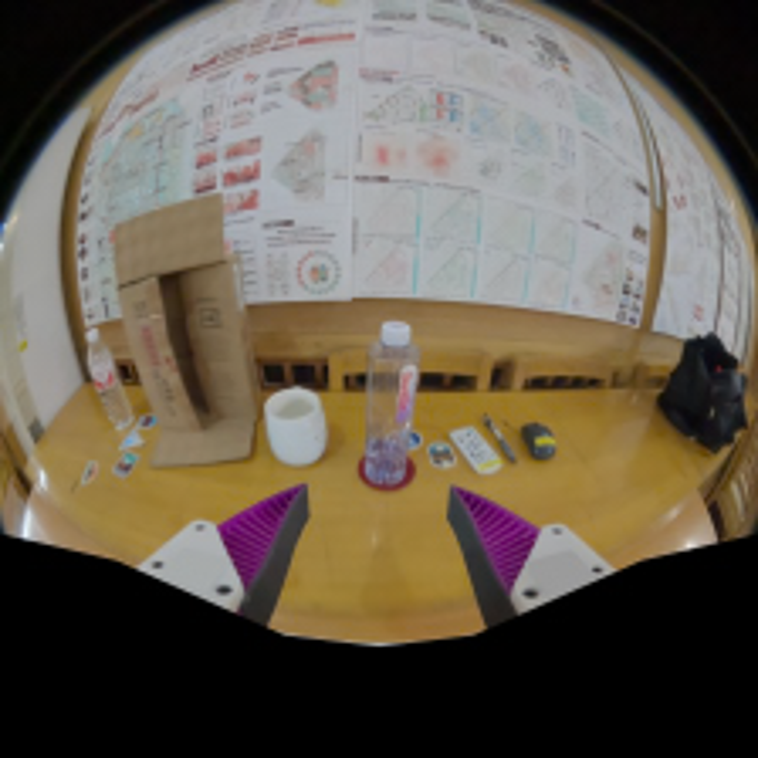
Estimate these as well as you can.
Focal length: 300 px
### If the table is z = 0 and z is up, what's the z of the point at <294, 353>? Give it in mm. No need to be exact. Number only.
58

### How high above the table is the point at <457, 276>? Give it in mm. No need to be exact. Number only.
245

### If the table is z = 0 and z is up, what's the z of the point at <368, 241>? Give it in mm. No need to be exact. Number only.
305

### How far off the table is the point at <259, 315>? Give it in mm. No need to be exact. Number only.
150

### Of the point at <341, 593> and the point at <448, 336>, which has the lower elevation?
point at <341, 593>

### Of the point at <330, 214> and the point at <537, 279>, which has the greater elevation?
point at <330, 214>

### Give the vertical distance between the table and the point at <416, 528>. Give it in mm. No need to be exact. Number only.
0

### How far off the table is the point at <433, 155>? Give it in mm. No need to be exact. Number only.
490

